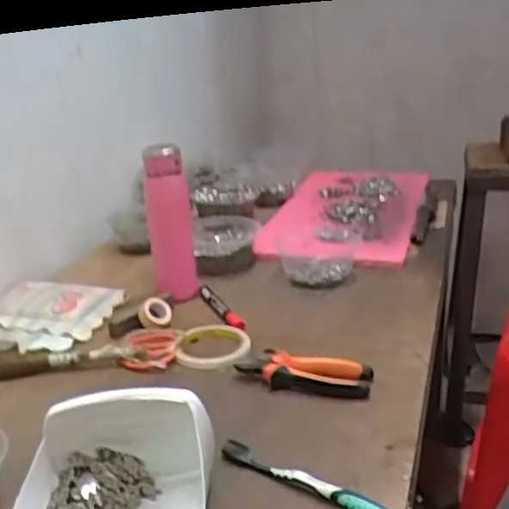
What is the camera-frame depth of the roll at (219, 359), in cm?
83.9
